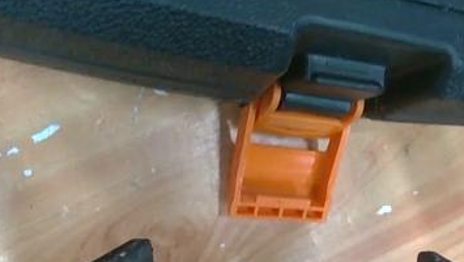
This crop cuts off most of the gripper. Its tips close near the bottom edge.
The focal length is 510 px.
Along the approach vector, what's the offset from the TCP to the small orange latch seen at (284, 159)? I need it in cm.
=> The small orange latch seen at (284, 159): 4.4 centimeters.
